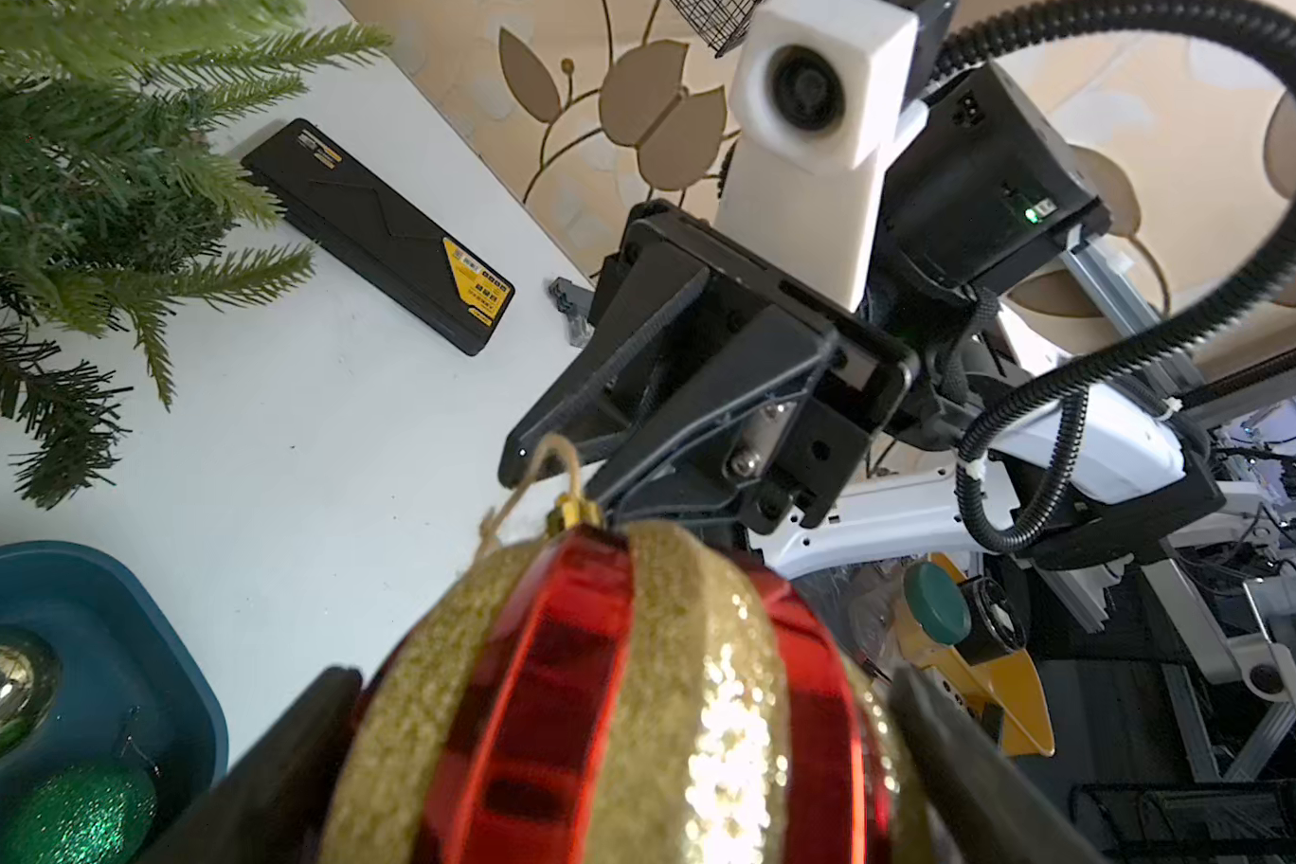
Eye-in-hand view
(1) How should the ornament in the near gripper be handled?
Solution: It should be gripped gently and steadily so that its surface is not crushed or scratched.
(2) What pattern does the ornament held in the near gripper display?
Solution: It displays alternating shiny red and glittery gold vertical stripes.
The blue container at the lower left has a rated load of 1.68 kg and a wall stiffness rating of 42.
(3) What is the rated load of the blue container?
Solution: 1.68 kg
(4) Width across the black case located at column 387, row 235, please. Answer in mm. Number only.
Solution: 86
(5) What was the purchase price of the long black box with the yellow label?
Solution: The photo cannot show this.
